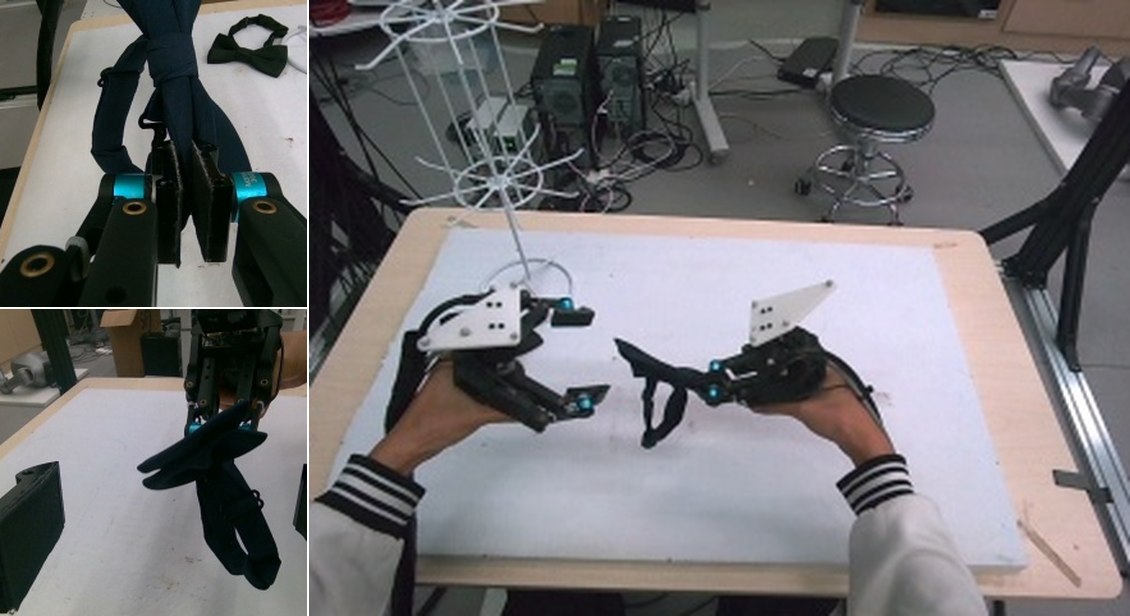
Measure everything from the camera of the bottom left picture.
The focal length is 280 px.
* **lens-to-surface at (x=265, y=505) distance:** 32.1 cm.
* **lens-to-surface at (x=94, y=459) distance:** 42.6 cm.
* **direct distance the surface at (x=94, y=459)–the surface at (x=31, y=340):** 329.1 cm.
* **depth order the surface at (x=216, y=409) vs the surface at (x=118, y=359) - farther:** The surface at (x=118, y=359).
* **sensor-to-surface at (x=31, y=340) distance:** 311.8 cm.
* **camera range to the surface at (x=49, y=429):** 51.5 cm.
